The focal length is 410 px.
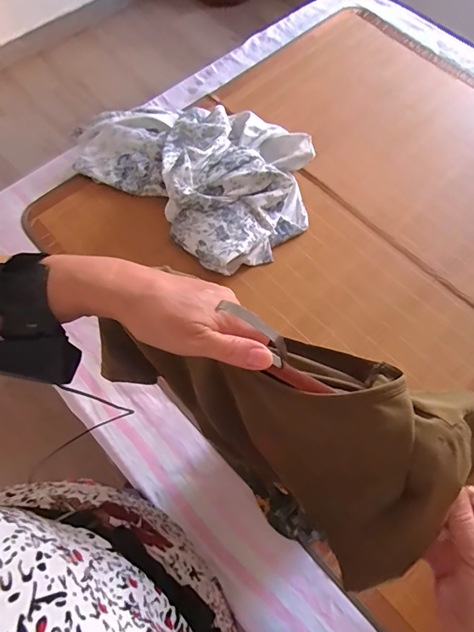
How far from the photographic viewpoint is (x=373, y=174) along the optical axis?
49.87 inches

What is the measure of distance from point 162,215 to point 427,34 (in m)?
1.217

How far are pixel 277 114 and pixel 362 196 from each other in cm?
40.7

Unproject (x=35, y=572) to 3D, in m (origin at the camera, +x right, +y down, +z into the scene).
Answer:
(-0.108, 0.138, 0.221)

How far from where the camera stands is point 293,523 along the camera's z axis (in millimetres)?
861

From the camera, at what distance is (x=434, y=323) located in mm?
1069

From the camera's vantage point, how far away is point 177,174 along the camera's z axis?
1.071m

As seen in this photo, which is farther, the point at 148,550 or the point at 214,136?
the point at 214,136

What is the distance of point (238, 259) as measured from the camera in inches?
41.57

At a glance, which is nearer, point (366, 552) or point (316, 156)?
point (366, 552)

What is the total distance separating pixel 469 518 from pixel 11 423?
4.641 feet

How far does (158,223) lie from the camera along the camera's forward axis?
115.0 cm

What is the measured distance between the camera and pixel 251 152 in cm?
113.0

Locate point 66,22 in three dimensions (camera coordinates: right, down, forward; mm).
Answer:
(-842, -1449, 2028)

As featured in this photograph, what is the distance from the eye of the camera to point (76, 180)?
119.2 centimetres

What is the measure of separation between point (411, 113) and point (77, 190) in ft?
3.590

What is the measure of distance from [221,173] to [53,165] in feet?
1.802

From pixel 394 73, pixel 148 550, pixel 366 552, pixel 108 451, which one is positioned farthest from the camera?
pixel 394 73

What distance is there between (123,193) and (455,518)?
3.649 feet

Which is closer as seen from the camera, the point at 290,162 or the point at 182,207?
the point at 182,207

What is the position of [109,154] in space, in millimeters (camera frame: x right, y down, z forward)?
(-368, -467, 1191)

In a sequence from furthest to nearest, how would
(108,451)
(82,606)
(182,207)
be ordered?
1. (182,207)
2. (108,451)
3. (82,606)

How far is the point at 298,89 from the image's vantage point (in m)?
1.382
